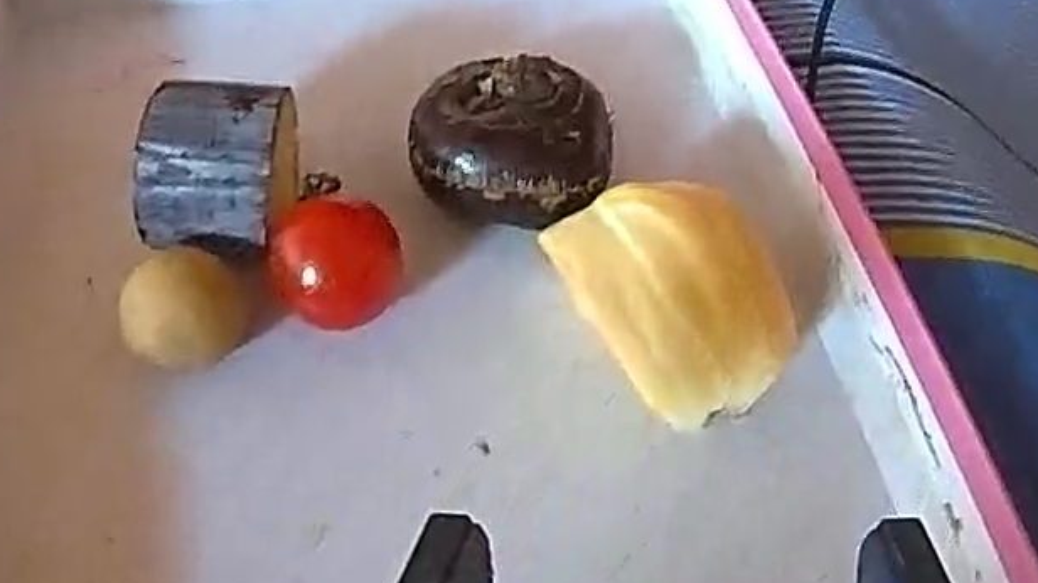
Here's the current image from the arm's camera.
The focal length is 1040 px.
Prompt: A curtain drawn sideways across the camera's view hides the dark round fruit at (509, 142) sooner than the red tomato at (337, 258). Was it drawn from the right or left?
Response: Right

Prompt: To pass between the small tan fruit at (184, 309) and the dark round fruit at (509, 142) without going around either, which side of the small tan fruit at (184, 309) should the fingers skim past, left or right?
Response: Right

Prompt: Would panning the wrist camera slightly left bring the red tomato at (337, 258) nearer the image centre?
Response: Yes

